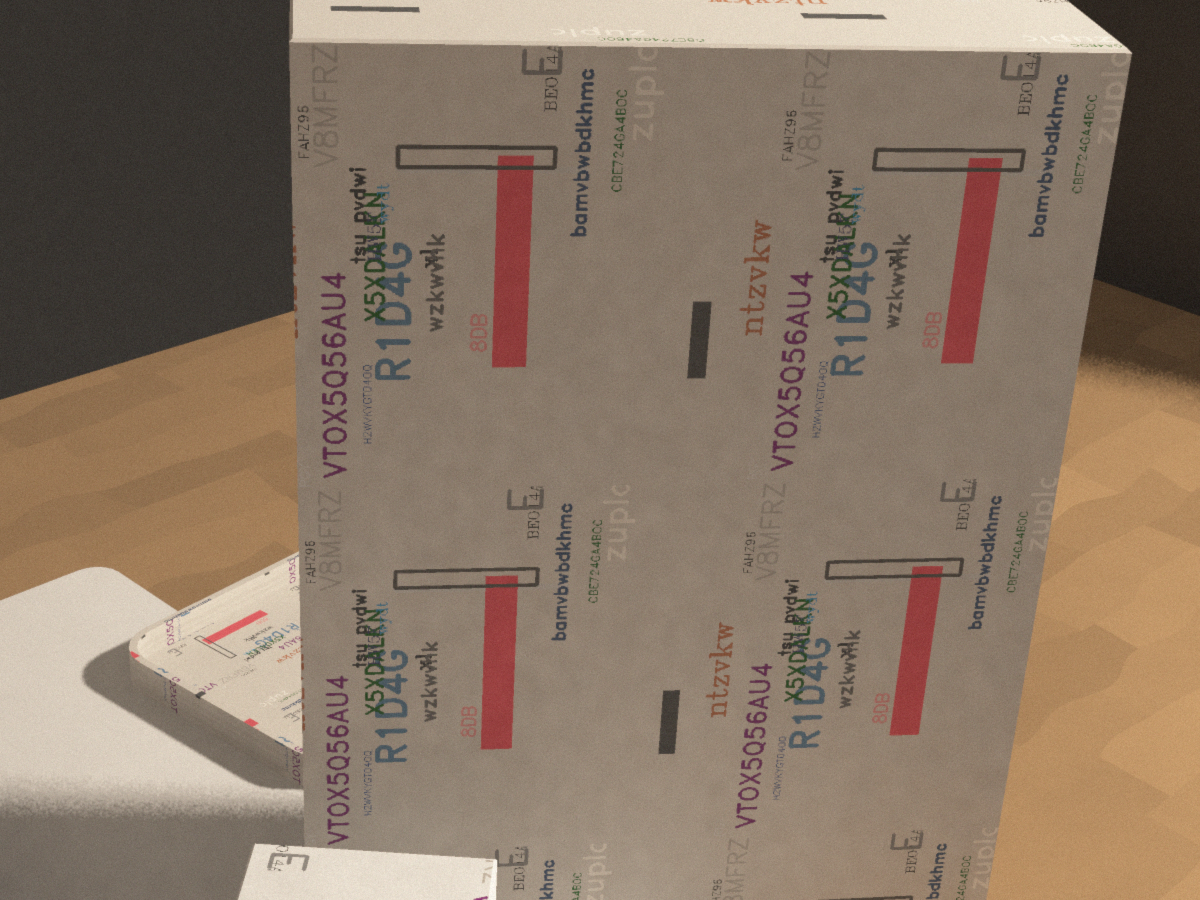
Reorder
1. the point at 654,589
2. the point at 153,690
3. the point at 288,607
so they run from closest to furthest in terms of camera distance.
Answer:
the point at 654,589, the point at 153,690, the point at 288,607

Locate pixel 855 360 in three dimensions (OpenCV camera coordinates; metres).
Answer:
(0.065, -0.023, 0.522)

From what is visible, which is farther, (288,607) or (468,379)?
(288,607)

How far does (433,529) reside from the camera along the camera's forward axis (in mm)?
529

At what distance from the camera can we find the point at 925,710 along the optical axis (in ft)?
1.89

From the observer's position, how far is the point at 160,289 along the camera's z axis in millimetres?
2706

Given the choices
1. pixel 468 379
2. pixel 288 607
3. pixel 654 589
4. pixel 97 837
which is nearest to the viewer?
pixel 468 379

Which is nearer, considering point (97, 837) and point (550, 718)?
point (550, 718)

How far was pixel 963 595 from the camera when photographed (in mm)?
560

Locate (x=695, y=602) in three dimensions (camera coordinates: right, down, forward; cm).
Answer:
(2.6, 4.1, 54.9)

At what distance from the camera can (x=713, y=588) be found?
54.8 centimetres

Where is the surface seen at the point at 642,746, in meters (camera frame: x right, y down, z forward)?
(0.012, 0.082, 0.569)

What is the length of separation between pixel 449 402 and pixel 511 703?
0.09 m

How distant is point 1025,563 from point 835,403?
0.08 metres

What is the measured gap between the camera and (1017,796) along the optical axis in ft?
2.24

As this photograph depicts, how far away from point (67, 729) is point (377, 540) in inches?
8.30

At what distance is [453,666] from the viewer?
0.55 metres

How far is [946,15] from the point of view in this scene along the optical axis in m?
0.51

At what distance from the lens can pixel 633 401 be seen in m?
0.52

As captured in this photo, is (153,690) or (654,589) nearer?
(654,589)

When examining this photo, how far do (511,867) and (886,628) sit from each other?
12.7 centimetres

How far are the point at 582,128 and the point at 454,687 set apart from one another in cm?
16.0

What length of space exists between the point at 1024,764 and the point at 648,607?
0.692 feet
